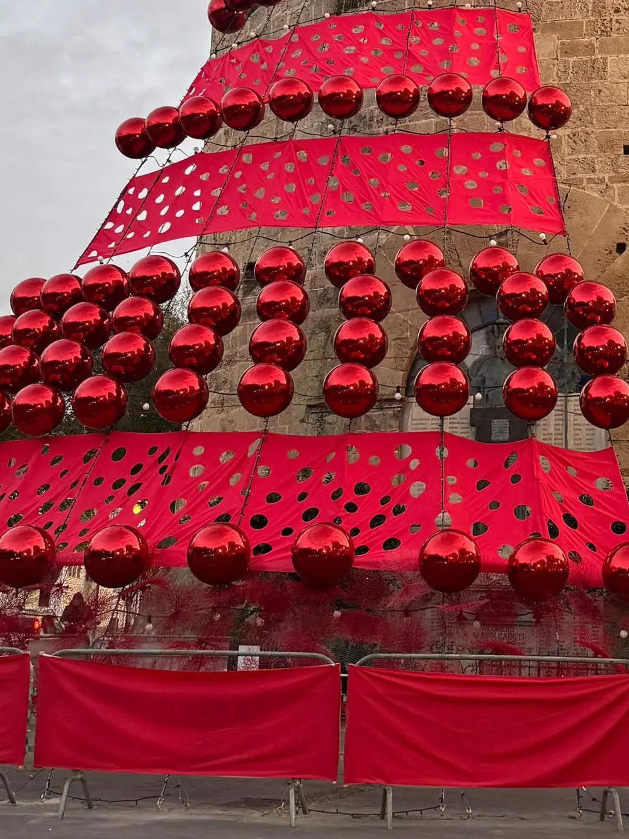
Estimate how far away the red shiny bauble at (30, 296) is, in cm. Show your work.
Endpoints: (46, 280), (13, 313)
Actual span ≈ 38.3 cm
Span in the image = √((46 - 13)² + (313 - 280)²) = 47 px
Focal length ≈ 1200 px
Distance from the camera = focal length × actual span / span in the image = 1200 × 38.3 / 47 = 977.9 cm
